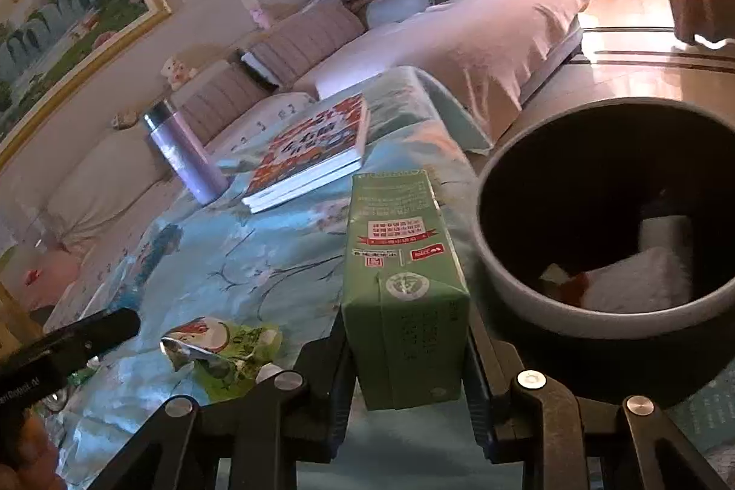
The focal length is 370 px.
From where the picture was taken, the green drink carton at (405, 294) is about 8.8 centimetres away.
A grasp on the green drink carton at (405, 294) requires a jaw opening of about 3.0 centimetres.
